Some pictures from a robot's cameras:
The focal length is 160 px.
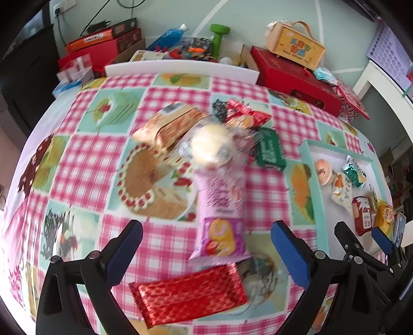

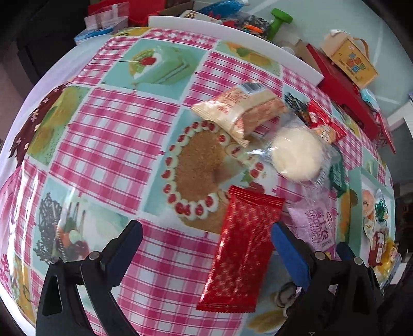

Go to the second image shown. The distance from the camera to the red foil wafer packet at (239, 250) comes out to 12.4 centimeters.
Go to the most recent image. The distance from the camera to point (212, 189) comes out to 14.5 centimeters.
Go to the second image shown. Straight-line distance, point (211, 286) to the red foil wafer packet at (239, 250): 4.0 centimeters.
